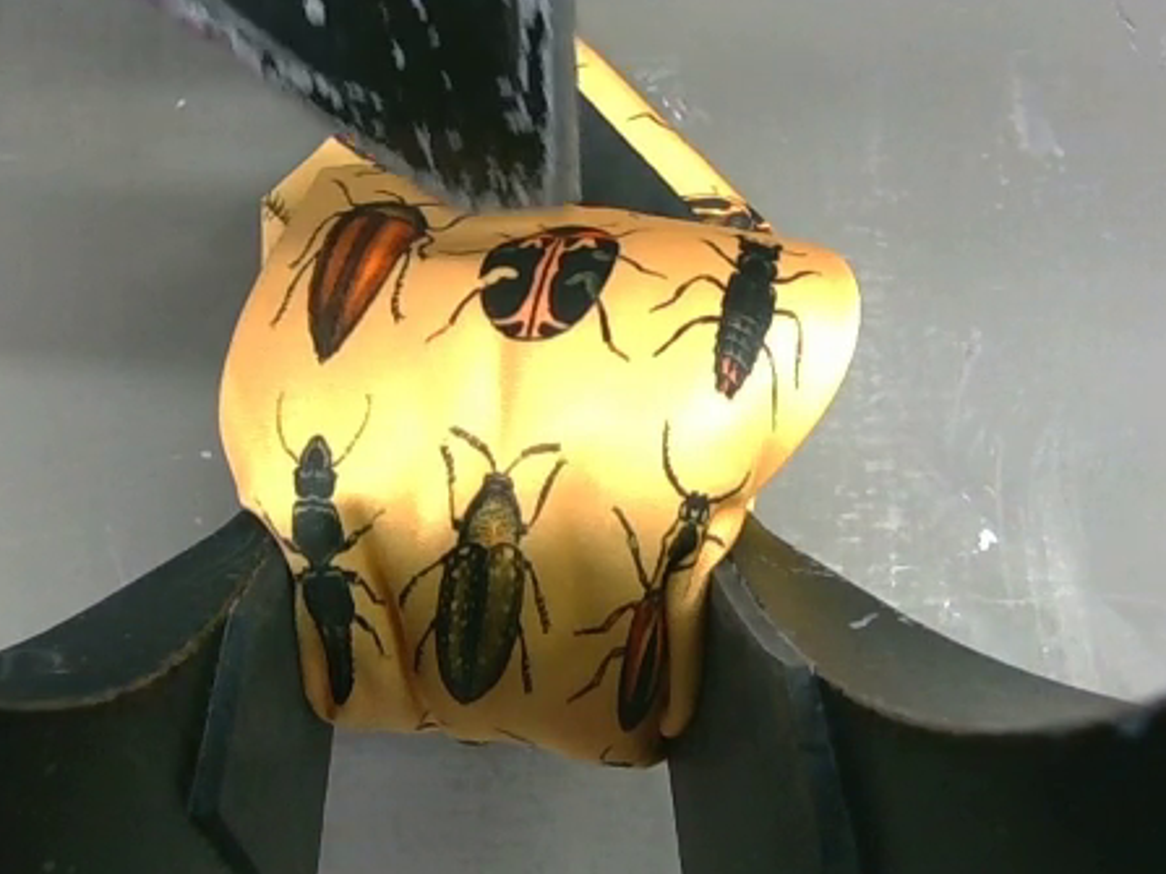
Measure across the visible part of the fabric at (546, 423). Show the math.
Actual size ≈ 5.4 cm
Edges: (253, 292), (743, 511)
Size in pixels = √((743 − 253)² + (511 − 292)²) = 537 px
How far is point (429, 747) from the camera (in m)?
0.154
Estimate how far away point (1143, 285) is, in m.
0.155
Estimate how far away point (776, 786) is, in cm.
7.7
